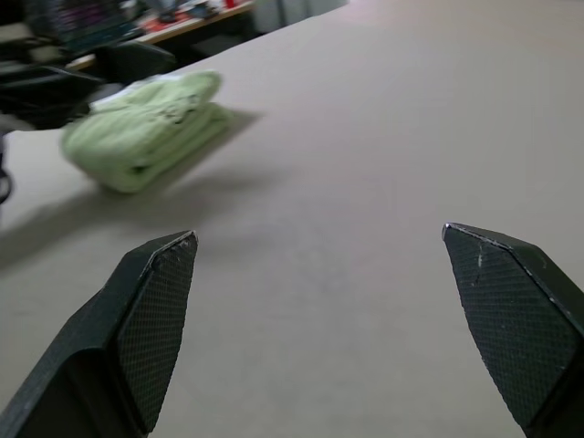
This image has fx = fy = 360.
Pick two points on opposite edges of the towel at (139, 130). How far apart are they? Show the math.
Real size ≈ 17.7 cm
Edges: (84, 170), (218, 75)
Apparent size = sqrt((218 - 84)^2 + (170 - 75)^2) = 164 px
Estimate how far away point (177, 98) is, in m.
0.387
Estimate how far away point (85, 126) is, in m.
0.364
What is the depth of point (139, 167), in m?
0.343
